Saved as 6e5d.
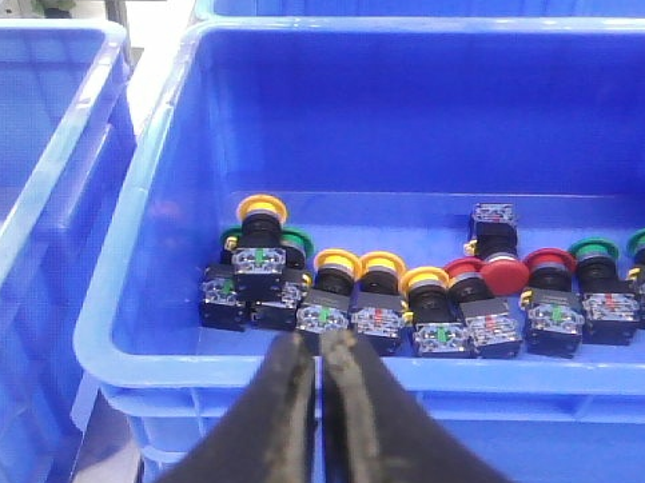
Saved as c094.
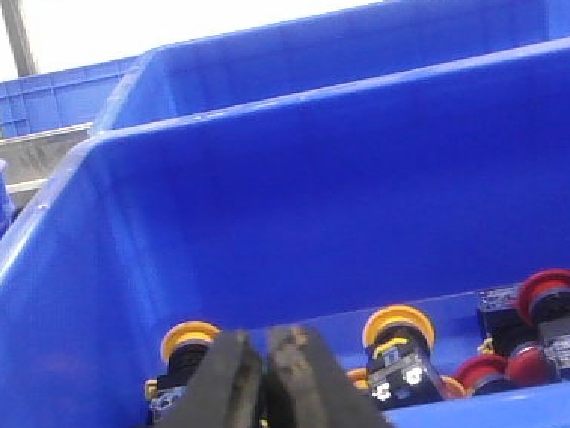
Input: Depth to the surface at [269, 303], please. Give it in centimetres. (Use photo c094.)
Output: 51.4 centimetres
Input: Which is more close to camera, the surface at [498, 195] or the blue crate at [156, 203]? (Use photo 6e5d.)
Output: The blue crate at [156, 203]
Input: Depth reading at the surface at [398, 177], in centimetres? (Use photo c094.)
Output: 48.0 centimetres
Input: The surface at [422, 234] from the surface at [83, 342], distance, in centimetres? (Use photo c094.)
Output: 23.6 centimetres
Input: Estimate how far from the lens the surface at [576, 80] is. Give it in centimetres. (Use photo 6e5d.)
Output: 51.5 centimetres
